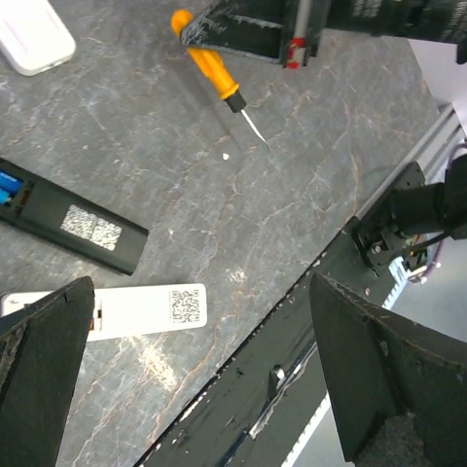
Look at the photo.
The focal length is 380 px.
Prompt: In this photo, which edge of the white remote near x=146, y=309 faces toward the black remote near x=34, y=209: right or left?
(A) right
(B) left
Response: B

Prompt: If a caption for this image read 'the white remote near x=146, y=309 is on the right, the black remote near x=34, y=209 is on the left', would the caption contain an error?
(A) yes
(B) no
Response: B

